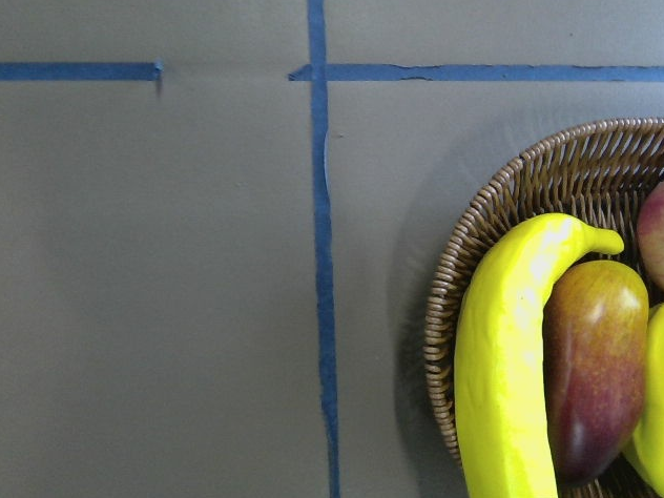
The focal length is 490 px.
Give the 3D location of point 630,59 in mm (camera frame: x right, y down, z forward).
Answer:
(191, -121, 308)

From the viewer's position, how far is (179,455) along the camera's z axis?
0.880ft

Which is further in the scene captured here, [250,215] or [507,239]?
[250,215]

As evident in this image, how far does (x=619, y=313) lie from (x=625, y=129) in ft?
0.319

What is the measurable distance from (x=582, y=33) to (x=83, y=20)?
298 millimetres

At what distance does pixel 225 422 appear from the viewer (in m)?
0.272

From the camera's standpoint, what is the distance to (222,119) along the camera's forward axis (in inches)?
10.82

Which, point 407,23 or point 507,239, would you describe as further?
point 407,23

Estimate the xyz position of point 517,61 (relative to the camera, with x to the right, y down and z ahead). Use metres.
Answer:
(0.114, -0.116, 0.298)

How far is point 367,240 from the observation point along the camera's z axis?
284 millimetres

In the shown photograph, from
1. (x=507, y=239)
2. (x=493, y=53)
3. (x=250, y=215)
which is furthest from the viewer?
(x=493, y=53)

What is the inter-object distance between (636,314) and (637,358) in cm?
2.2

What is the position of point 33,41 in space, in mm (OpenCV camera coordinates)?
(-163, -113, 263)

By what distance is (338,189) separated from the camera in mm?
282

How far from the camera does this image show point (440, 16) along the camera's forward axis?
0.293 m

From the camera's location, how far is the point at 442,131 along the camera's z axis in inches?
11.46

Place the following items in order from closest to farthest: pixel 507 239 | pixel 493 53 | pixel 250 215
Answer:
pixel 507 239 < pixel 250 215 < pixel 493 53

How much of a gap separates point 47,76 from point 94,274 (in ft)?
0.364

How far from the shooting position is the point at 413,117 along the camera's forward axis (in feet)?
0.948

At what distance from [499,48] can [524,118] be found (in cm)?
4.5

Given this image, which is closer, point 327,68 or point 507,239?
point 507,239

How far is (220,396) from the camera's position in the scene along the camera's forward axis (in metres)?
0.272

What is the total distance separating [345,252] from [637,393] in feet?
0.538
